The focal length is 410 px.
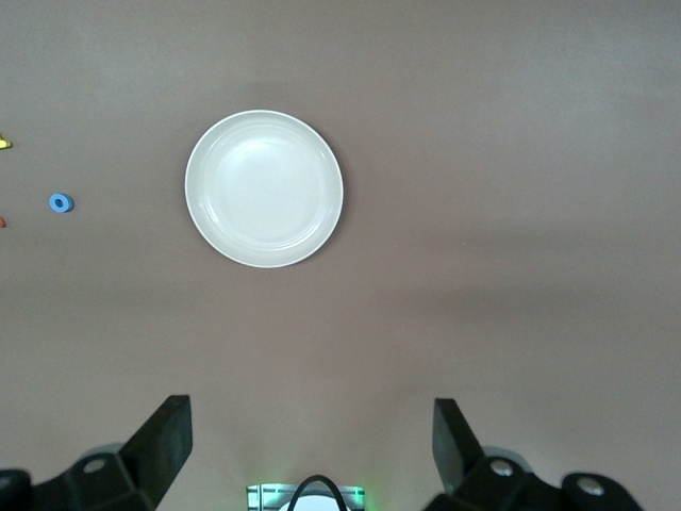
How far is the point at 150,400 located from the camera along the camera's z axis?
24.77 inches

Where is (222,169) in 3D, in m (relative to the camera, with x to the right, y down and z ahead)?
(-0.154, -0.112, 0.527)

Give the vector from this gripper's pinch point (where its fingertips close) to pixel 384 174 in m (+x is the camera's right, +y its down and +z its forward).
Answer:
(0.065, -0.168, 0.373)

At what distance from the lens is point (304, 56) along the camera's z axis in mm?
496

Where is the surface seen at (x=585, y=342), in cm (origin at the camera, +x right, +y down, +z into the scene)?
(36.1, 12.7, 60.9)

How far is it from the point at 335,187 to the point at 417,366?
29.5 centimetres

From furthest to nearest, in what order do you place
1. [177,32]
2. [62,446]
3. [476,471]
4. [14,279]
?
[62,446], [14,279], [177,32], [476,471]

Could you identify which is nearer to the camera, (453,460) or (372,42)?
(453,460)

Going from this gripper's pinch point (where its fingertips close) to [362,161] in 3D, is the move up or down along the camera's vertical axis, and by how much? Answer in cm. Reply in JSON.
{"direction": "up", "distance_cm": 18.3}

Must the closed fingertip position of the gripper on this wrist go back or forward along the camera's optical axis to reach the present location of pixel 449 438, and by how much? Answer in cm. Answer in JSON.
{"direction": "back", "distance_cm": 3.9}

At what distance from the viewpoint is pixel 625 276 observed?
1.902 ft

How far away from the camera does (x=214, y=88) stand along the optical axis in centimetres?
50.5

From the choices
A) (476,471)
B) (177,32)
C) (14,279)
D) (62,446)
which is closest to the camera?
(476,471)

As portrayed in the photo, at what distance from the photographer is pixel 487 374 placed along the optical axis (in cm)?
62.2

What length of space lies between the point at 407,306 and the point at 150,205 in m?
0.376

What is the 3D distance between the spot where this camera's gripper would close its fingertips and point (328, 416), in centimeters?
51.3

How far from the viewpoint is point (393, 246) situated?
22.22 inches

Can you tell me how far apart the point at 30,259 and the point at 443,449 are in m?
0.637

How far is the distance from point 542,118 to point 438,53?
0.155 metres

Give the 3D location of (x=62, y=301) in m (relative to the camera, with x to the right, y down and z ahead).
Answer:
(-0.401, 0.064, 0.582)

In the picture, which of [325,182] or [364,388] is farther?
[364,388]

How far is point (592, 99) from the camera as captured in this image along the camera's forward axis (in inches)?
20.20

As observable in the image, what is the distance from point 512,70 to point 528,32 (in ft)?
0.149

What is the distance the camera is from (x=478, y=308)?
1.941 ft

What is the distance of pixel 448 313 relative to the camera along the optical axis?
0.593m

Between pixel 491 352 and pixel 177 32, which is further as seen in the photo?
pixel 491 352

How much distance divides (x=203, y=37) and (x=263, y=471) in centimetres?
64.0
